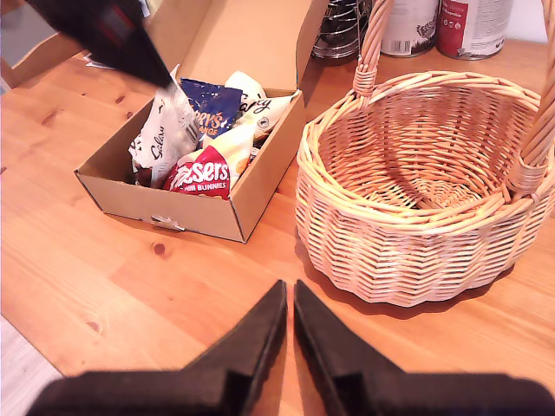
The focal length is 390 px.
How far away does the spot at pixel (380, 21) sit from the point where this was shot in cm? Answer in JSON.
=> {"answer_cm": 28.7}
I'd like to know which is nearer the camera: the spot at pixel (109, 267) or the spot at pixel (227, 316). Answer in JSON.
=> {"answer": "spot at pixel (227, 316)"}
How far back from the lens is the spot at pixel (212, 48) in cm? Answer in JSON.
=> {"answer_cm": 56.5}
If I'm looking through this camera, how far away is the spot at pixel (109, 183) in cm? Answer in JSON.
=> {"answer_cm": 41.9}
